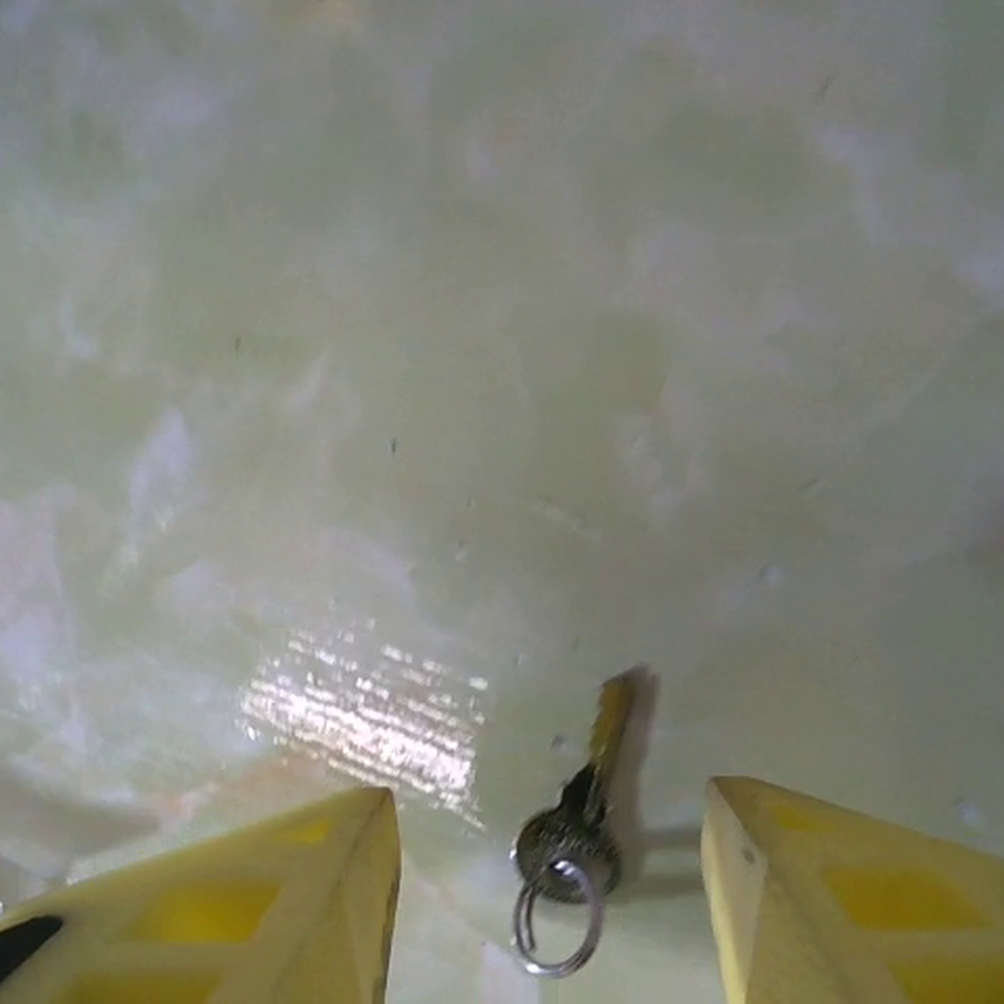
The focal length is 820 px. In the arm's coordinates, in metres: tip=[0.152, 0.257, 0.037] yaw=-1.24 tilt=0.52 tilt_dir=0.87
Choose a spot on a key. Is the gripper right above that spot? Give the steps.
Key: pixel (592, 779)
Where the gripper would land: (599, 757)
Error right in the image ≈ -0.001 m
Error up in the image ≈ -0.003 m
Image right, in the arm's axes = (cos(yaw), sin(yaw)) = (cos(-1.24), sin(-1.24)) = (0.325, -0.946)
Image up, in the arm's axes = (-sin(yaw), cos(yaw)) = (0.946, 0.325)
Move = error right · image right + error up · image up = -0.001 · (0.325, -0.946) + (-0.003) · (0.946, 0.325) = (-0.003, 0.000) m
Target = tip + move = (0.152, 0.257) + (-0.003, 0.000) = (0.149, 0.257) m
Length of the move = √((-0.003)² + 0.000²) = 0.003 m
Lined up (within 0.02 m)? 0.003 < 0.02, so yes
